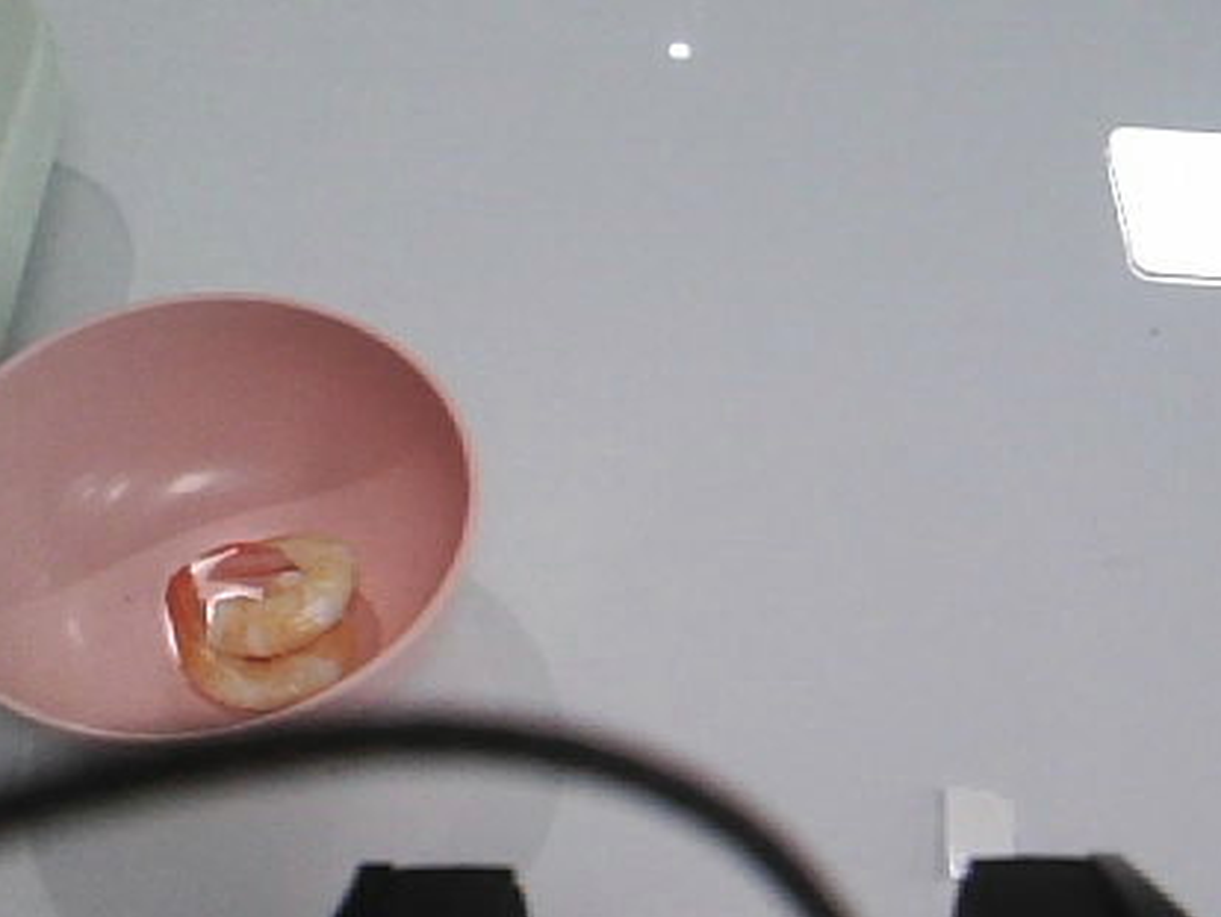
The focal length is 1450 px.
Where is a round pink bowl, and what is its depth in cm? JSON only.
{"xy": [166, 431], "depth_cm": 40.4}
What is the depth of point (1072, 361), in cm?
48.8
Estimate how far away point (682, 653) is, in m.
0.414
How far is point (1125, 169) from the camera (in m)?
0.544
